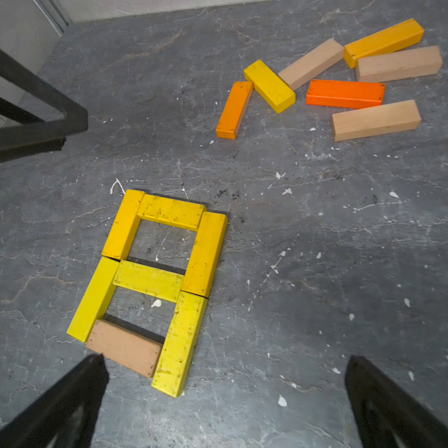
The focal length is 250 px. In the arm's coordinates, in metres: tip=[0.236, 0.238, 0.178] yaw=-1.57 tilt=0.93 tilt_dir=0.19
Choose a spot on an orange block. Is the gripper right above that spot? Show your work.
Orange block: pixel (338, 94)
Where the gripper would land: (273, 357)
Gap right in the image ~ 0.103 m
Gap up in the image ~ 0.283 m
Image right, in the arm's axes = (cos(yaw), sin(yaw)) = (cos(-1.57), sin(-1.57)) = (0.001, -1.000)
Image up, in the arm's axes = (-sin(yaw), cos(yaw)) = (1.000, 0.001)
Move = gap right * image right + gap up * image up = 0.103 * (0.001, -1.000) + 0.283 * (1.000, 0.001) = (0.283, -0.103) m
Goal = tip + move = (0.236, 0.238) + (0.283, -0.103) = (0.519, 0.135) m
Length of the move = sqrt(0.283**2 + (-0.103)**2) = 0.301 m
Lined up (within 0.02 m)? 0.301 >= 0.02, so no
